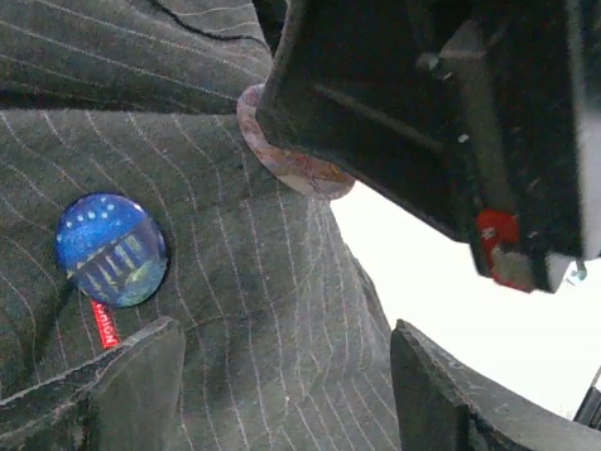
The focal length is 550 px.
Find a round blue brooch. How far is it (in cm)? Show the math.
Position in the image: (110, 249)
Edge pixels: (67, 208), (155, 289)
Size in the image = √((155 − 67)² + (289 − 208)²) = 120 px
Physical size ≈ 4.3 cm
Distance from the camera = focal length × physical size ÷ size in the image = 550 × 4.3 ÷ 120 = 19.7 cm
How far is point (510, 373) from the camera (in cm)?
42.0
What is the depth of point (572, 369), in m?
0.462
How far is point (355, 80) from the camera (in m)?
0.117
